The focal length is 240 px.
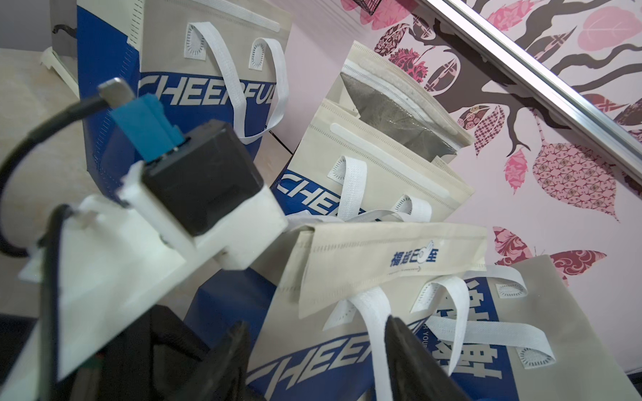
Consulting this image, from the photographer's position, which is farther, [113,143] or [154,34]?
[113,143]

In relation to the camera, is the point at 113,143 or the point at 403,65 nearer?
the point at 113,143

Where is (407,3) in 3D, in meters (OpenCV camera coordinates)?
(0.169, -0.358, 0.468)

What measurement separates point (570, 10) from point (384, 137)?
417mm

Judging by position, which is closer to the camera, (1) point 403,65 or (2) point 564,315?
(2) point 564,315

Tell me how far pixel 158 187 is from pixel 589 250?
69.9 centimetres

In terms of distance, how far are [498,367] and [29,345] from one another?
0.344 m

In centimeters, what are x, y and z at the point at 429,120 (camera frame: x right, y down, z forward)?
(14.0, -9.7, 31.2)

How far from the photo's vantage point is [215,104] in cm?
28.1

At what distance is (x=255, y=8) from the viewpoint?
26.4 cm

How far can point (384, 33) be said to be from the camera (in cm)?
50.1

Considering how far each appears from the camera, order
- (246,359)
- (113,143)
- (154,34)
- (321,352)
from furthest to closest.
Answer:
(113,143) → (154,34) → (321,352) → (246,359)

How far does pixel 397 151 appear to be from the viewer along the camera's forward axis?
0.256m

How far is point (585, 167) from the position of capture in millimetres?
440

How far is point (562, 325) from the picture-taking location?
252 millimetres

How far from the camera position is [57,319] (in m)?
0.065

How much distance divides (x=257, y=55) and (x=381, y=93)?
161mm

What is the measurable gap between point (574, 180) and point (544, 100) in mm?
157

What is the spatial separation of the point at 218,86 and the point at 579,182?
2.039 feet

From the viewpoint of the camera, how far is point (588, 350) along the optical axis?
22.5cm

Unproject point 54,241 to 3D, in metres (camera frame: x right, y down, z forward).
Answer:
(-0.073, 0.011, 0.065)

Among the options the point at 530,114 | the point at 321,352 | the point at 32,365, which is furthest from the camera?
the point at 530,114

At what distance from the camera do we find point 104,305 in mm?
70
